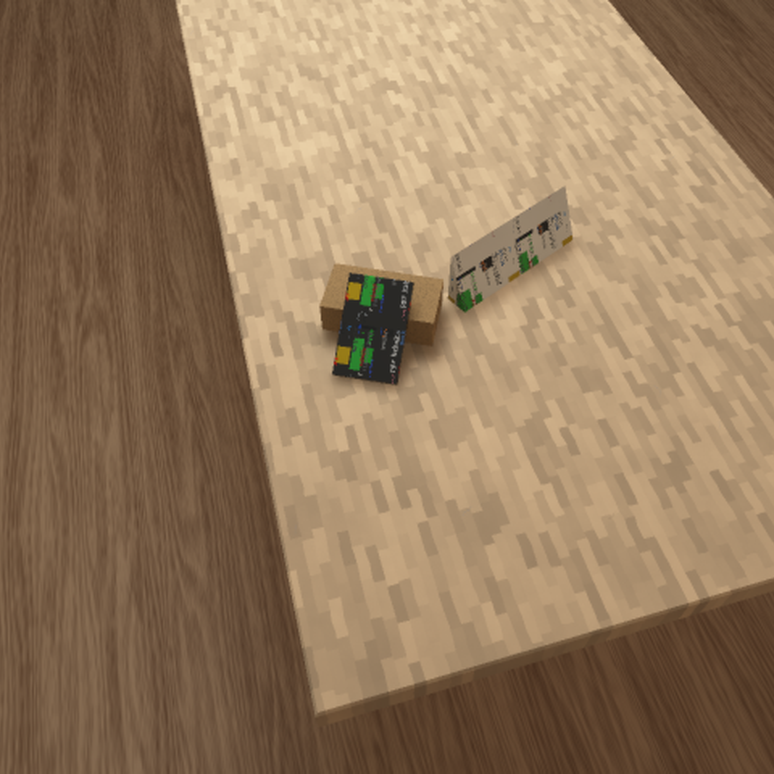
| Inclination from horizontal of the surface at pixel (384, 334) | 33 deg |
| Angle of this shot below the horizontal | 53 deg |
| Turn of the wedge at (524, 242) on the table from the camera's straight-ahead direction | 50 deg |
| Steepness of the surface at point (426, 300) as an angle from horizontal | 0 deg |
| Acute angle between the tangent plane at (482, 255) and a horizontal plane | 67 deg |
